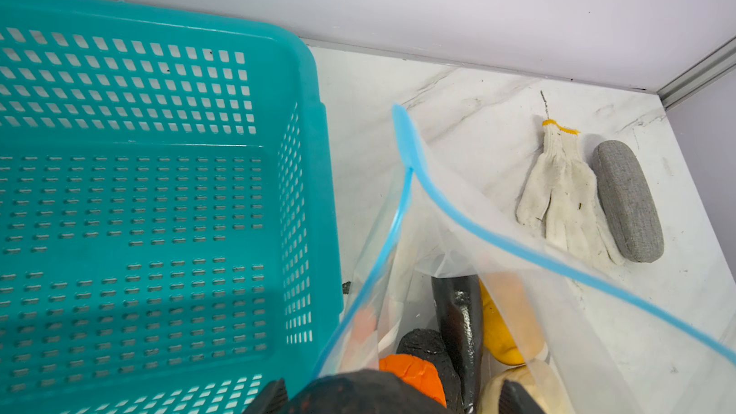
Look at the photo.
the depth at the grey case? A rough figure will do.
Somewhere near 16 in.
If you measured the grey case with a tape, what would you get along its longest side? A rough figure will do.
I'd guess 6 in.
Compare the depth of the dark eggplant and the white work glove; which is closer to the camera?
Looks like the dark eggplant.
